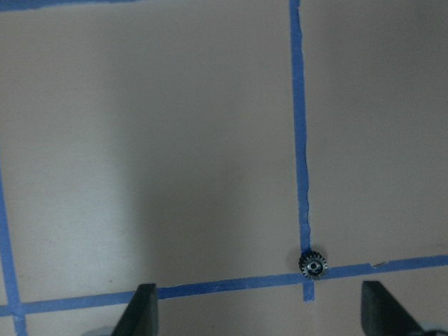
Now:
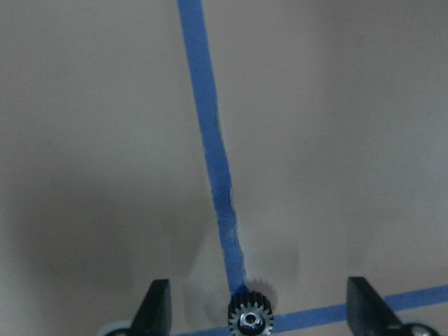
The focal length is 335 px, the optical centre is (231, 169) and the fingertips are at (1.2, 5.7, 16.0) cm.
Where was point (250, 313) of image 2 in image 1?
[313, 263]
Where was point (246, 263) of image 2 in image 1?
[311, 234]
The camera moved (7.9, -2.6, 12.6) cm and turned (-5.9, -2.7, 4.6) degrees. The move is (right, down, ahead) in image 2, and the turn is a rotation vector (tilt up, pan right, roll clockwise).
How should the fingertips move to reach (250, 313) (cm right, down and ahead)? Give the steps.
Same point in image 1: (313, 263)
Lens distortion: small
With the camera's turn undone = (313, 263) rotated by (5.9, 2.7, -4.6) degrees = (334, 220)
Parallax in y = 220 − 313 = -93 px
Pixels from centre = 220 − 169 = 51 px
Depth = (focal length × move down − pixels from centre × move ahead) / parallax = (335 × (-2.6) − 51 × 12.6) / (-93) = (-871 − 642.6) / (-93) = -1513.6 / (-93) = 16.3 cm
Right of the camera = (x − centre x) × depth / focal length = (250 − 231) × 16.3 / 335 = 0.9 cm
Down from the camera = (y − centre y) × depth / focal length = (313 − 169) × 16.3 / 335 = 7.0 cm
Offset = (right, down, depth) − fingertips = (0.9, 7.0, 16.3) − (1.2, 5.7, 16.0) = (-0.3, 1.3, 0.3) cm
Would the fingertips close on that exact spot? maybe
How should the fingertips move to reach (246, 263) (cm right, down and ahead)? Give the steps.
Same point in image 1: (311, 234)
Lens distortion: small
With the camera's turn undone = (311, 234) rotated by (5.9, 2.7, -4.6) degrees = (330, 192)
Parallax in x = 330 − 246 = 84 px
Pixels from centre = 330 − 231 = 99 px
Depth = (focal length × move right − pixels from centre × move ahead) / parallax = (335 × 7.9 − 99 × 12.6) / 84 = (2646.5 − 1247.4) / 84 = 1399.1 / 84 = 16.7 cm
Right of the camera = (x − centre x) × depth / focal length = (246 − 231) × 16.7 / 335 = 0.7 cm
Down from the camera = (y − centre y) × depth / focal length = (263 − 169) × 16.7 / 335 = 4.7 cm
Offset = (right, down, depth) − fingertips = (0.7, 4.7, 16.7) − (1.2, 5.7, 16.0) = (-0.5, -1.0, 0.7) cm
Would the fingertips close on that exact spot? maybe
